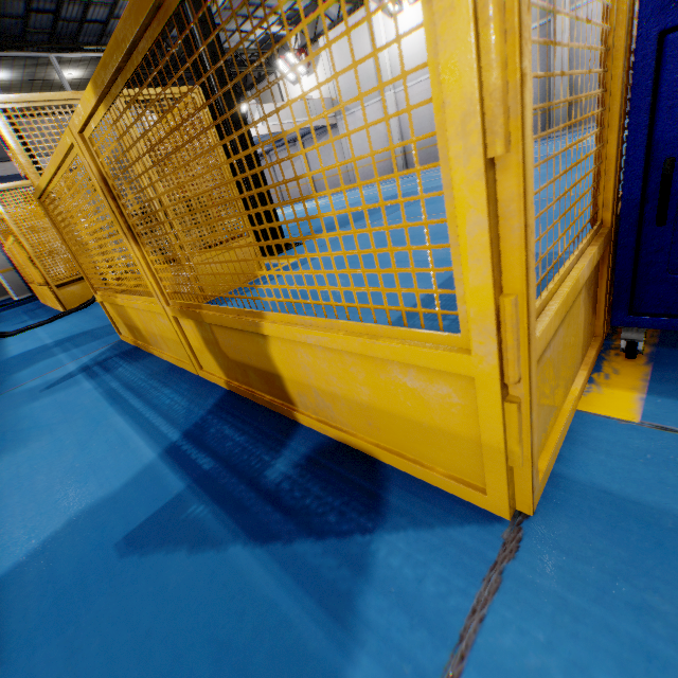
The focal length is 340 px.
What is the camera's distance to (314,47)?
790 inches

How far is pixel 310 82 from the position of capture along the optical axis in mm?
21312

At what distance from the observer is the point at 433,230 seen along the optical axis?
4.39 m

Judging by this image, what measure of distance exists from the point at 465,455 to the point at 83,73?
19.8 m

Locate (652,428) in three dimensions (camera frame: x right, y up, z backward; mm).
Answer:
(977, -279, -1058)

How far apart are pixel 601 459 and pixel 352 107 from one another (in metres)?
23.7

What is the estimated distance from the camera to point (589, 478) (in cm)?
97

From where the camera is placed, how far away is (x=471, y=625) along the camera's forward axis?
748 millimetres

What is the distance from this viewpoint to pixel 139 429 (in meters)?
1.88

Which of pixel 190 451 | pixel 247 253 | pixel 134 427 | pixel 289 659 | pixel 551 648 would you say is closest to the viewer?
pixel 551 648

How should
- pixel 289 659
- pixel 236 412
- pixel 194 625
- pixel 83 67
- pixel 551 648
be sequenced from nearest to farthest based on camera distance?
pixel 551 648 < pixel 289 659 < pixel 194 625 < pixel 236 412 < pixel 83 67

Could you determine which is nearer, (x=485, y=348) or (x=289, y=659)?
(x=485, y=348)

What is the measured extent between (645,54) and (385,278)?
88.4 inches

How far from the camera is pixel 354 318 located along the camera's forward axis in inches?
97.6

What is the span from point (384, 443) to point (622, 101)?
137 centimetres

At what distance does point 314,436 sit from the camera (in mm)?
1438

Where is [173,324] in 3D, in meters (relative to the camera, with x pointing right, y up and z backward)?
(-1.04, 0.09, -2.12)

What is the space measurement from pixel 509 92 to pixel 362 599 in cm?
110

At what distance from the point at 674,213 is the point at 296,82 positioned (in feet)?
88.0

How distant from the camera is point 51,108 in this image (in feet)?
52.0

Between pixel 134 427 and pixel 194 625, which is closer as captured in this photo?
pixel 194 625

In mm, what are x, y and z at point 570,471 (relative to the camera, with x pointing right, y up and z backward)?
(684, -393, -1002)

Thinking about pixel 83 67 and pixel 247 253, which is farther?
pixel 83 67
